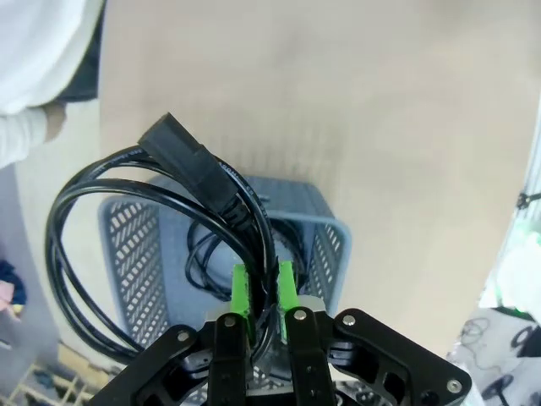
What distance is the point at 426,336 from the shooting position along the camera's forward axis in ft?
1.487

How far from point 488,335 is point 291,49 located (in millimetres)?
2245

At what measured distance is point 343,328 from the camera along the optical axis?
0.100m

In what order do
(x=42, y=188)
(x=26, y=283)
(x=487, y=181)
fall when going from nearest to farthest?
1. (x=487, y=181)
2. (x=42, y=188)
3. (x=26, y=283)

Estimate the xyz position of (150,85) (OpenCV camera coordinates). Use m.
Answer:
(-0.141, -0.143, 0.322)

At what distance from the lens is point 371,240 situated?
0.387m

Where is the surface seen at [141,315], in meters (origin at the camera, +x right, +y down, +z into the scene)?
(-0.160, 0.134, 0.341)

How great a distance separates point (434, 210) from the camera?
1.206 ft

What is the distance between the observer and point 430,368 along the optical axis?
7.7 cm

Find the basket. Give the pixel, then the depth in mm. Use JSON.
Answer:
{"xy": [139, 254], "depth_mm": 329}

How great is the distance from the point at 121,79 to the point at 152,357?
0.340 metres

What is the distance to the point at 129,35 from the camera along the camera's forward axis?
11.73 inches

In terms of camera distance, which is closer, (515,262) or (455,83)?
(455,83)

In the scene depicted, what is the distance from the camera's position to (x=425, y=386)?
0.070m

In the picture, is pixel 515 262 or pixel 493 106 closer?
pixel 493 106

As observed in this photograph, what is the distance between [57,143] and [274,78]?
138.2 centimetres

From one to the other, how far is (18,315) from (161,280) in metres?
2.388

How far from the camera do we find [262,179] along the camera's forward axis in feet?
1.141
